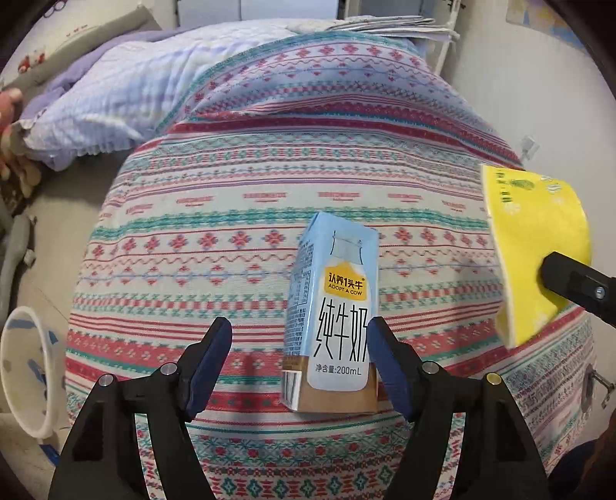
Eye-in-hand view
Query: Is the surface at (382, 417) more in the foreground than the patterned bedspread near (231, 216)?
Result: yep
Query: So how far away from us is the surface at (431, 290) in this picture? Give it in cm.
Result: 18.7
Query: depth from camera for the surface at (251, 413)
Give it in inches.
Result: 5.4
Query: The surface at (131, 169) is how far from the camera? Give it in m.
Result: 0.266
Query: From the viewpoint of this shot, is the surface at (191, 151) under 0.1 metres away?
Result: nope
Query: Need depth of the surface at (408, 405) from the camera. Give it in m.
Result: 0.062
